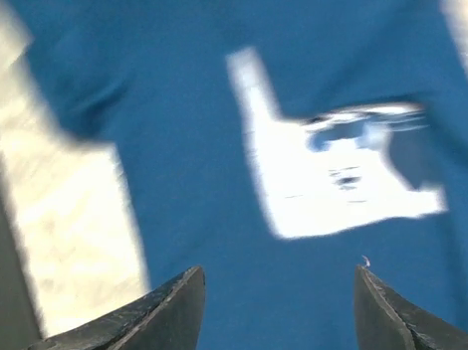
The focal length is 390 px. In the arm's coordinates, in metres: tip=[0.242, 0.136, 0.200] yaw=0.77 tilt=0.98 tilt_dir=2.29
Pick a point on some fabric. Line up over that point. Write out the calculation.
Fabric: pixel (273, 186)
Where the gripper would land: (271, 271)
Error right in the image ≈ 0.002 m
Error up in the image ≈ 0.075 m
Image right, in the arm's axes = (cos(yaw), sin(yaw)) = (cos(0.77), sin(0.77)) = (0.718, 0.696)
Image up, in the arm's axes = (-sin(yaw), cos(yaw)) = (-0.696, 0.718)
Move = error right × image right + error up × image up = 0.002 × (0.718, 0.696) + 0.075 × (-0.696, 0.718) = (-0.051, 0.055) m
New position = tip + move = (0.242, 0.136) + (-0.051, 0.055) = (0.191, 0.191) m
Length of the move = √((-0.051)² + 0.055²) = 0.075 m
Lined up to begin with (within 0.02 m)? 0.075 ≥ 0.02, so no
